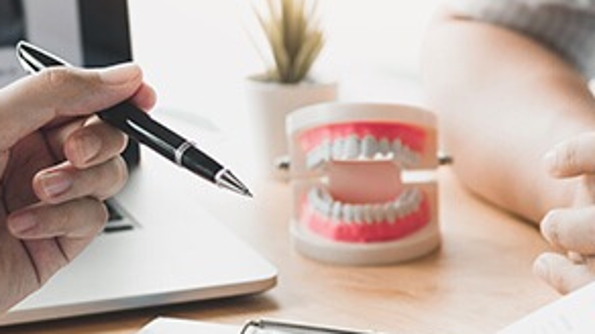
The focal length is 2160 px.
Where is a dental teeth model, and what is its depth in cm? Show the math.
Position in the image: (363, 182)
Opposite edges: (345, 104), (384, 263)
Span in pixels = √((384 - 345)² + (263 - 104)²) = 164 px
True span ≈ 9.7 cm
Depth = focal length · true span / span in pixels = 2160 · 9.7 / 164 = 127.8 cm
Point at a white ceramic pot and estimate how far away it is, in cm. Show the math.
Position in the image: (276, 115)
Opposite edges: (253, 161), (300, 82)
Span in pixels = √((300 - 253)² + (161 - 82)²) = 92 px
True span ≈ 6.1 cm
Depth = focal length · true span / span in pixels = 2160 · 6.1 / 92 = 143.2 cm
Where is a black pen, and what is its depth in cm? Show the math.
Position in the image: (143, 129)
Opposite edges: (17, 45), (249, 194)
Span in pixels = √((249 - 17)² + (194 - 45)²) = 276 px
True span ≈ 14.3 cm
Depth = focal length · true span / span in pixels = 2160 · 14.3 / 276 = 111.9 cm
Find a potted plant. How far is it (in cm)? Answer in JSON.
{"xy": [286, 62], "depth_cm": 145.2}
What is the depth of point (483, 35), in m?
1.468
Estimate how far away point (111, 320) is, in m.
1.183
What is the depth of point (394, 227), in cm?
126.5
